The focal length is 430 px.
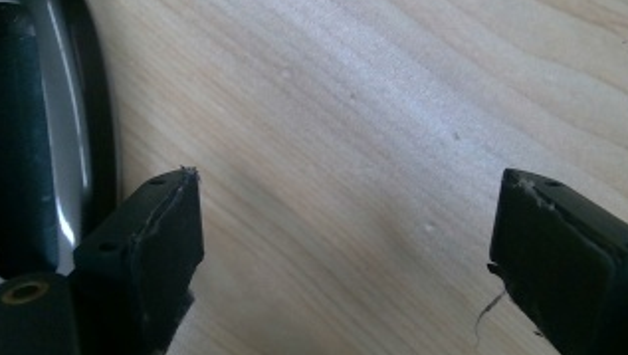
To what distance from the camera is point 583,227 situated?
0.233 feet

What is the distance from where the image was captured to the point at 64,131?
102 mm

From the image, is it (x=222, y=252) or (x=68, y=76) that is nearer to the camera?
(x=68, y=76)

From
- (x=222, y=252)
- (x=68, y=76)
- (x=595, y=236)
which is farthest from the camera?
(x=222, y=252)

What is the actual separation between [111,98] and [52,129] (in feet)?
0.052

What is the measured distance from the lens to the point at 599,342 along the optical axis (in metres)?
0.068

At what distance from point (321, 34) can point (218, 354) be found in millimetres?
96

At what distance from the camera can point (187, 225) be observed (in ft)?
0.288

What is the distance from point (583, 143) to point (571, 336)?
0.088 metres

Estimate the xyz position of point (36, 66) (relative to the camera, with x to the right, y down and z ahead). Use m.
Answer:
(-0.066, -0.026, 0.101)

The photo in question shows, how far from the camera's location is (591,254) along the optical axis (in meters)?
0.068

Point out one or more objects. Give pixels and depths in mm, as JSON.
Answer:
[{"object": "key fob", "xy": [14, 121], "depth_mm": 103}]

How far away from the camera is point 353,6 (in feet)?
0.416

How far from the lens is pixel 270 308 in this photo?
0.407 feet

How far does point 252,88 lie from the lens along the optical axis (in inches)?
4.83

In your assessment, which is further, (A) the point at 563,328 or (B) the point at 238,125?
(B) the point at 238,125

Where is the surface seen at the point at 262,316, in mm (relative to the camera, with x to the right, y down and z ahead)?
(-15, 40, 124)

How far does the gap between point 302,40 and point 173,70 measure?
0.037 m
